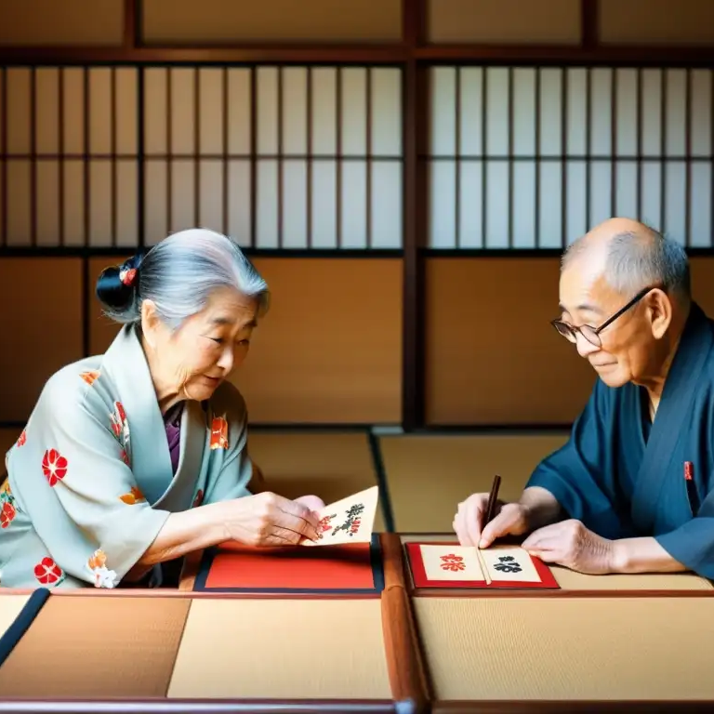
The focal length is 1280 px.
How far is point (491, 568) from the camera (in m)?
2.193
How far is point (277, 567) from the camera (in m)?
2.180
